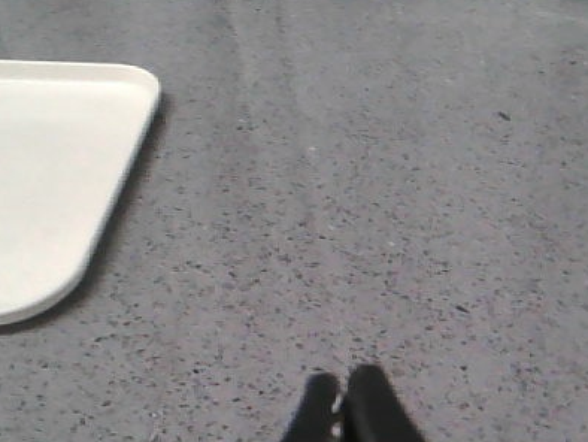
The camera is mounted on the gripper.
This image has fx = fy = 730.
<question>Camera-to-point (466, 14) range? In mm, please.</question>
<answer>Depth: 568 mm.</answer>
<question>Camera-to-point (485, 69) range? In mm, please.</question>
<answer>Depth: 496 mm.</answer>
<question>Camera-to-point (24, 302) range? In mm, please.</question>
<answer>Depth: 309 mm.</answer>
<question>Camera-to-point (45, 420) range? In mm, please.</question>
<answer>Depth: 281 mm.</answer>
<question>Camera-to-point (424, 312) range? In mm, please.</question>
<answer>Depth: 317 mm.</answer>
